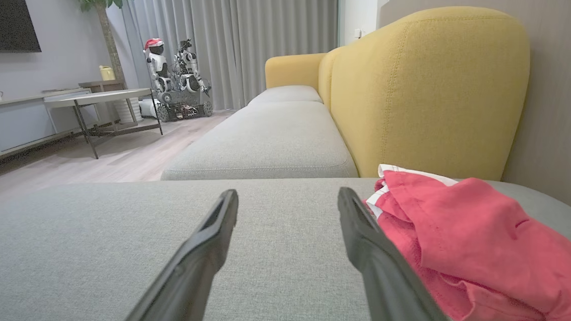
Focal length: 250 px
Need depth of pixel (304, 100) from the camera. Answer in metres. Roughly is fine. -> approx. 1.71 m
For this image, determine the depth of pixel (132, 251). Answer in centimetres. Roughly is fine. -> approx. 29 cm
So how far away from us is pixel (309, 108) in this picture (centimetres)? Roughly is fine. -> approx. 129 cm
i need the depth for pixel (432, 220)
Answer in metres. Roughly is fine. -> approx. 0.19 m
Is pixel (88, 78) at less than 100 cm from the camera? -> nope
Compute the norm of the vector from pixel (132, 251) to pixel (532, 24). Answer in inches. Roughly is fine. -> approx. 33 in
